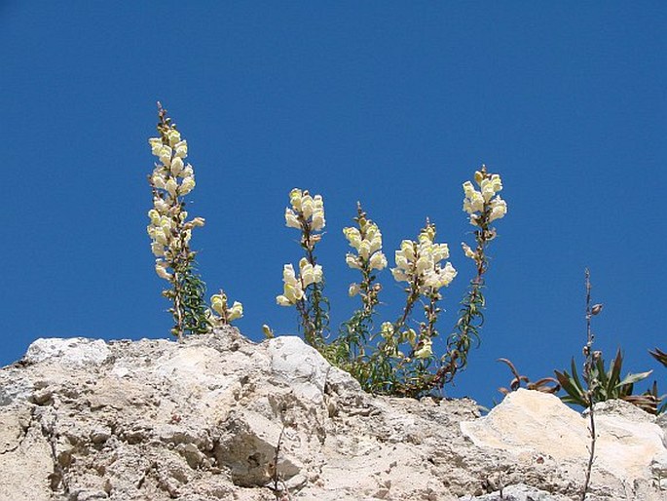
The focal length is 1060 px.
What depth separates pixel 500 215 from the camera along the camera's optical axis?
7.03 metres

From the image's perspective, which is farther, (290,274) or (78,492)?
(290,274)

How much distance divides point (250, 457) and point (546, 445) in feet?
4.97

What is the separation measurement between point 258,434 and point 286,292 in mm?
2177

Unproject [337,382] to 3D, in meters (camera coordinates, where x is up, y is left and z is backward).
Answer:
(-0.65, -0.02, -5.21)

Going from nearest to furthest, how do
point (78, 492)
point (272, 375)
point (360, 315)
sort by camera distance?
point (78, 492), point (272, 375), point (360, 315)

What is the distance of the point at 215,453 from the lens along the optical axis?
445 cm

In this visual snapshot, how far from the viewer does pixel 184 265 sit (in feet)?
23.8

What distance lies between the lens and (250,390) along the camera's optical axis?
4.79m

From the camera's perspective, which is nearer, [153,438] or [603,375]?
[153,438]

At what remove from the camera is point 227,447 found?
444 cm

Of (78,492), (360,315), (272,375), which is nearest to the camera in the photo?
(78,492)

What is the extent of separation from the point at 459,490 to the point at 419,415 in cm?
75

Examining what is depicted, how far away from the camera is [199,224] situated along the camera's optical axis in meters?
7.54

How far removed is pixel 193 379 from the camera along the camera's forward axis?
4.86 m

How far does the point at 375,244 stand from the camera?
22.5 ft

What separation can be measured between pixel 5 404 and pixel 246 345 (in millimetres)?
1194

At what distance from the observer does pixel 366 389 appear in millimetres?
6039

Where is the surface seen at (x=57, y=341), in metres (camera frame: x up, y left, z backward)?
(-0.43, 1.31, -5.03)

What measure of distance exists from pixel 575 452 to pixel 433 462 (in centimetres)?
77

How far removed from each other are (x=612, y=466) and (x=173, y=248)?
3.50 meters

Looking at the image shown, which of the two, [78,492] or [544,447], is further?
[544,447]

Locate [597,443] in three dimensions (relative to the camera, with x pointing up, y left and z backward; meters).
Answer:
(-0.94, -1.30, -5.21)
